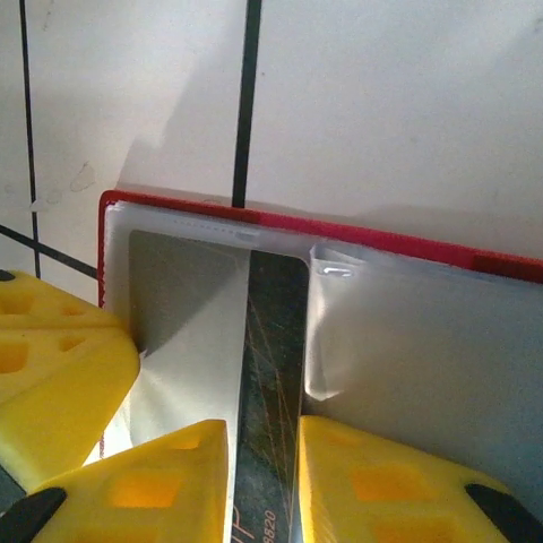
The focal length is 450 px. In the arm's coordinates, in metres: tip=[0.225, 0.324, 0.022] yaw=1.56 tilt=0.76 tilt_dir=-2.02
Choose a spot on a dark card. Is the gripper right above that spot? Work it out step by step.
Dark card: pixel (273, 328)
Going straight down, the gripper lands at: (278, 430)
Offset right in the picture ≈ -0.001 m
Offset up in the picture ≈ 0.023 m
Picture right, in the arm's axes = (cos(yaw), sin(yaw)) = (cos(1.56), sin(1.56)) = (0.011, 1.000)
Picture up, in the arm's axes = (-sin(yaw), cos(yaw)) = (-1.000, 0.011)
Move = offset right · picture right + offset up · picture up = -0.001 · (0.011, 1.000) + 0.023 · (-1.000, 0.011) = (-0.023, -0.001) m
Goal = tip + move = (0.225, 0.324) + (-0.023, -0.001) = (0.202, 0.323) m
Length of the move = √((-0.023)² + (-0.001)²) = 0.023 m
Lined up (within 0.02 m)? 0.023 ≥ 0.02, so no
